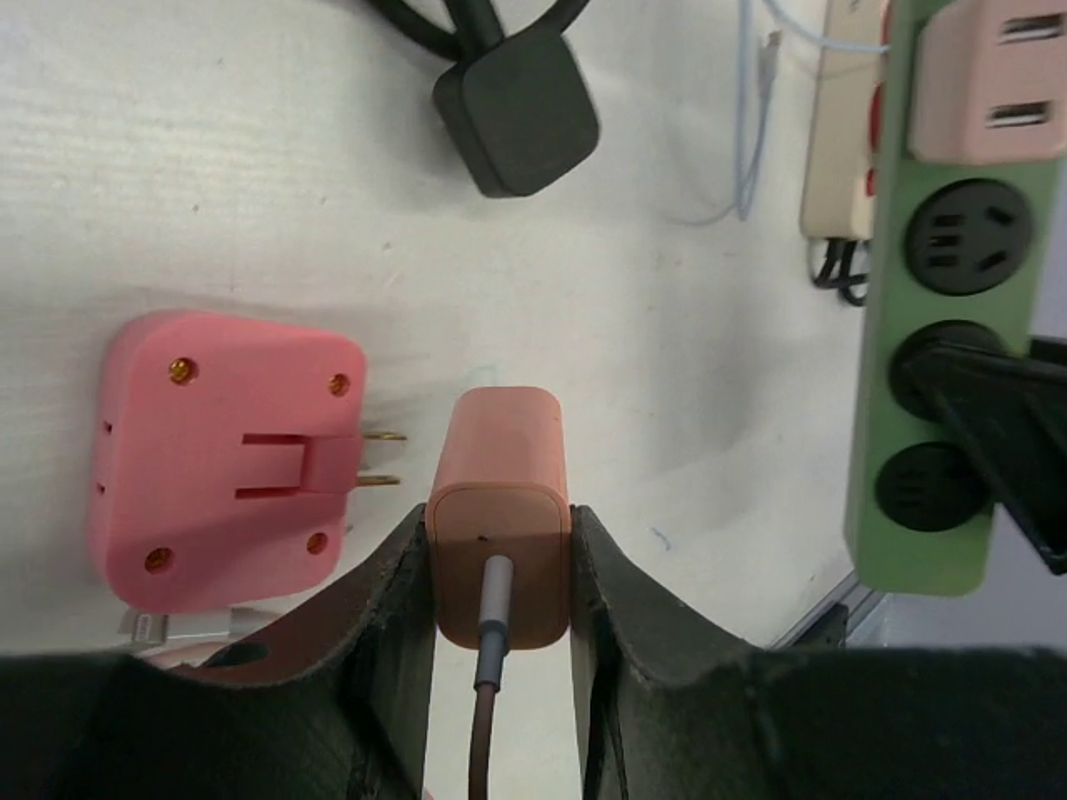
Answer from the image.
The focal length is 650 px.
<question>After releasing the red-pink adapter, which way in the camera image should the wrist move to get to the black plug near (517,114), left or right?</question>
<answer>right</answer>
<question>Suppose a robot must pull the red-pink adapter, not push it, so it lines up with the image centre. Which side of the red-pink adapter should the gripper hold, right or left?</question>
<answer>right</answer>
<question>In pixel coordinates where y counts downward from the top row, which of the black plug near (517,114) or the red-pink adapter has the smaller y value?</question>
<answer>the black plug</answer>
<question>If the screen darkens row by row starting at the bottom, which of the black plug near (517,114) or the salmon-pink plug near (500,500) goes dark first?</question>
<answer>the salmon-pink plug</answer>
